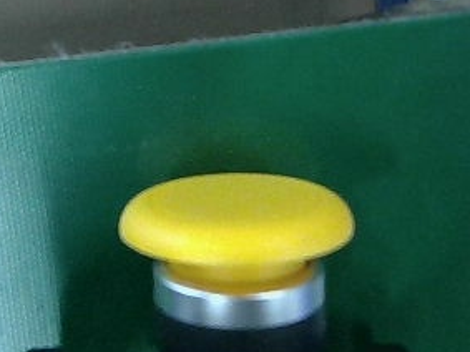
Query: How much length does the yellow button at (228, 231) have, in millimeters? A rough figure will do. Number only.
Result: 40
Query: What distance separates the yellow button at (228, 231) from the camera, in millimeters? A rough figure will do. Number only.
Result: 125
